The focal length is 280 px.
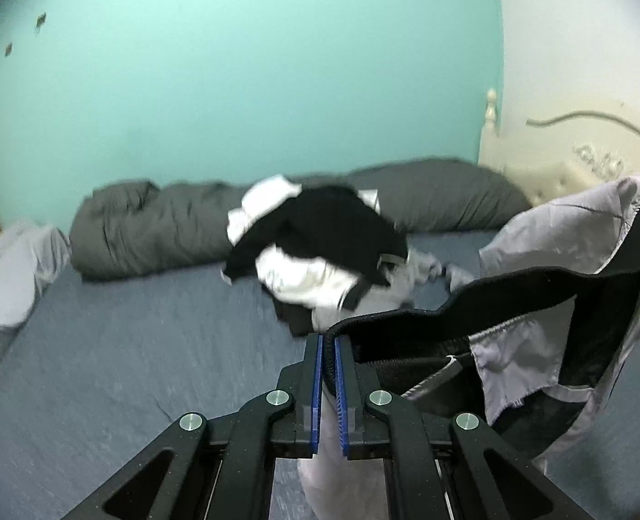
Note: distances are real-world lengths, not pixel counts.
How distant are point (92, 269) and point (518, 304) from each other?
3.209ft

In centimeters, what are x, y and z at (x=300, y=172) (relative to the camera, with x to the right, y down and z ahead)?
(-8.2, -35.6, 111.1)

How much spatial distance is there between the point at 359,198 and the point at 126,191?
2.563 ft

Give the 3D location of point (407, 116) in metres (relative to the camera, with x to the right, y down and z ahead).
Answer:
(0.372, -0.621, 1.068)

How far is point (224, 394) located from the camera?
450 millimetres

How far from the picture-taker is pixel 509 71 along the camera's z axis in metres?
0.922

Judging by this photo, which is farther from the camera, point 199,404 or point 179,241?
point 179,241

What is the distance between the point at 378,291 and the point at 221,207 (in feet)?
1.690

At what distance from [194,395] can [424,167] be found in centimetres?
108.3

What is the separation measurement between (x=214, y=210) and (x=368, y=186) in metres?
0.502

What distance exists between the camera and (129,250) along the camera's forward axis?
69.4cm

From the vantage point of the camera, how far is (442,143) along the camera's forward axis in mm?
1156

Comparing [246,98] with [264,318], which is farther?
[246,98]

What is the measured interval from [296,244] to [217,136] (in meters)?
0.654

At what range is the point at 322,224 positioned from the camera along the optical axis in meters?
0.616

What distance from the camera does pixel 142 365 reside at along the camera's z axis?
1.591ft

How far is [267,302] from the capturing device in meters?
0.664

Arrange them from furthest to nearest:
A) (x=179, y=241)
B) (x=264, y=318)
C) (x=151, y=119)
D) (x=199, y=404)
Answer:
(x=151, y=119)
(x=179, y=241)
(x=264, y=318)
(x=199, y=404)

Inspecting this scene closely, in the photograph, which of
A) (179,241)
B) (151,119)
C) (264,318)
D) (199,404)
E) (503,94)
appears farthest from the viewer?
(503,94)

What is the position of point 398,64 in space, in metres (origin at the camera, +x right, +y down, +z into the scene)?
(0.320, -0.814, 0.940)

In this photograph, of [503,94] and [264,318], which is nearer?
[264,318]

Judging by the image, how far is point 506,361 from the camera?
14.7 centimetres

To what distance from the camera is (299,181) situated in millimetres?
996
